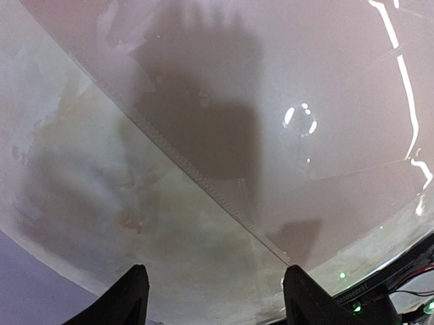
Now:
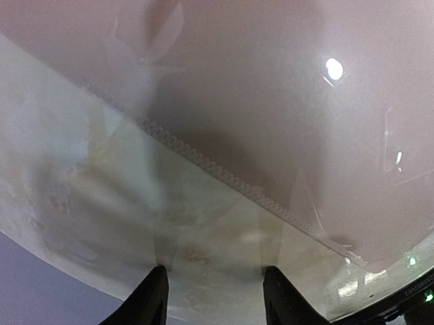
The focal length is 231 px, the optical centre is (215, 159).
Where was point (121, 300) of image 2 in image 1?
[56, 272]
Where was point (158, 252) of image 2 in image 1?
[97, 214]
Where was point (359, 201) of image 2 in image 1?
[278, 190]
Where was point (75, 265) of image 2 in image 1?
[19, 225]
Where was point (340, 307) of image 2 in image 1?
[267, 308]
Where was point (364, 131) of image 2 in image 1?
[283, 125]
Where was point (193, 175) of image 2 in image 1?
[138, 139]
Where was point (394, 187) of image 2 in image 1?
[312, 183]
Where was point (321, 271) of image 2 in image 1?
[244, 260]
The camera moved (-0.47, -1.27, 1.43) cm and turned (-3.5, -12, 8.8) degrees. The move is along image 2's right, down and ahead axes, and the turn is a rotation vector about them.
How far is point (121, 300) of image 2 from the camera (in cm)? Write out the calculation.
Match in image 1: (56, 272)
Lens distortion: too large to triangulate
Depth by eye ≈ 12.5 cm
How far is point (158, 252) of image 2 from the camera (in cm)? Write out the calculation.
Match in image 1: (97, 214)
Lens distortion: too large to triangulate
Depth by eye ≈ 8.6 cm
